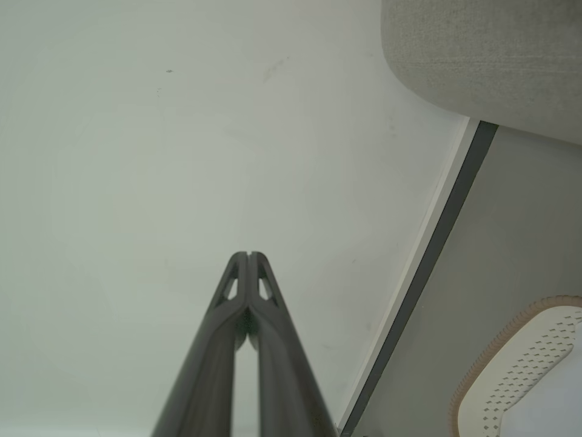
<question>Quick one: pixel 416,126 nearer the lens than pixel 357,16? True or false?</question>
<answer>False</answer>
<question>Pixel 536,94 is how far from the camera? A rough figure will do.</question>
<answer>0.22m</answer>
<question>Find the depth of pixel 60,17. A rough figure will do.</question>
<answer>0.40m</answer>
<question>Guess how far pixel 370,348 is from the lens. A rough figure will do.</question>
<answer>0.82m</answer>
<question>I need the actual distance from pixel 201,73 to pixel 416,126, not the on-screen one. A rough figure will do.</question>
<answer>0.39m</answer>
<question>Distance, pixel 536,94 to pixel 357,16? A rough figure will do.</question>
<answer>0.36m</answer>
<question>Between pixel 114,392 and pixel 201,73, which is nearer the lens?</question>
<answer>Pixel 201,73</answer>
